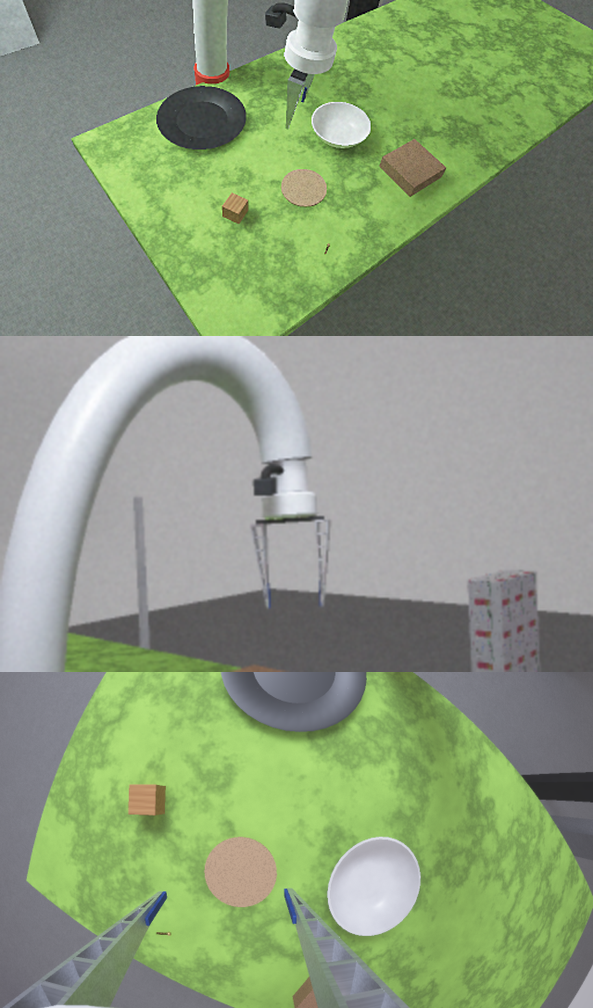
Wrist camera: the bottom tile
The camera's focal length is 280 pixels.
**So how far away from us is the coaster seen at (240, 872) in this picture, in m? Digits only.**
0.365

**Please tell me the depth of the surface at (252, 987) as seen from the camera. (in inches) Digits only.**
15.7

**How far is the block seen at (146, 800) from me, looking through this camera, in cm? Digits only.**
30.1

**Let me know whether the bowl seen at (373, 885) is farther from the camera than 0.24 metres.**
yes

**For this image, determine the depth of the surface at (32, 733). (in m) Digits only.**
0.780

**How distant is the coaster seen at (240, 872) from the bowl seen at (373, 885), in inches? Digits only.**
7.7

